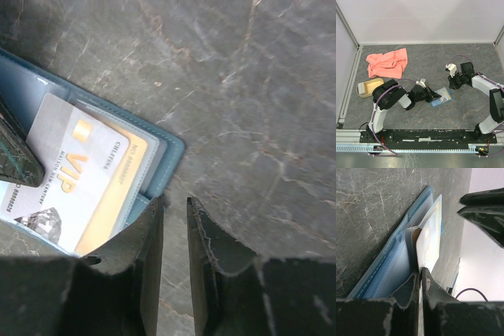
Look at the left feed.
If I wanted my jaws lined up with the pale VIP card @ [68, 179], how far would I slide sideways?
left: 6.3 cm

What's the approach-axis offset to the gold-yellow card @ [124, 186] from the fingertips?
around 2.0 cm

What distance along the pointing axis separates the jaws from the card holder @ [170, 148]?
around 4.0 cm

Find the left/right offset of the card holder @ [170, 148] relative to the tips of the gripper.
left: 0.2 cm

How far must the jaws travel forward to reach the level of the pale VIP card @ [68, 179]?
around 2.7 cm

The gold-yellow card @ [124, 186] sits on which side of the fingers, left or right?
left

